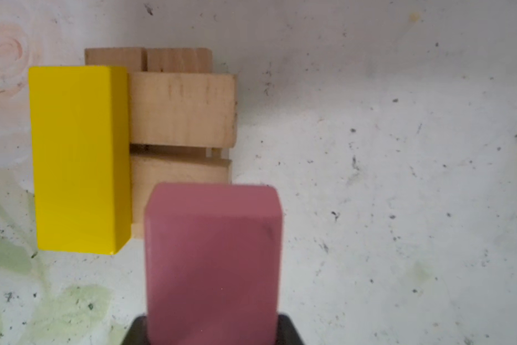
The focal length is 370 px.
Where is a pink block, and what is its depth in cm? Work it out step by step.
Location: (212, 227)
Opposite edges: (147, 306), (276, 309)
Apparent size = √((276 − 147)² + (309 − 306)²) = 129 px
Actual size ≈ 2.7 cm
Distance = focal length × actual size ÷ apparent size = 370 × 2.7 ÷ 129 = 7.7 cm
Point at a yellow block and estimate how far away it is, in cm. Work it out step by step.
Location: (79, 98)
Opposite edges: (78, 67), (82, 252)
Apparent size = √((82 − 78)² + (252 − 67)²) = 185 px
Actual size ≈ 5.8 cm
Distance = focal length × actual size ÷ apparent size = 370 × 5.8 ÷ 185 = 11.6 cm
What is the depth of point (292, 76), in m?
0.183
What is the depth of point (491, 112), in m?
0.169
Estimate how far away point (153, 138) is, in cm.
13.3
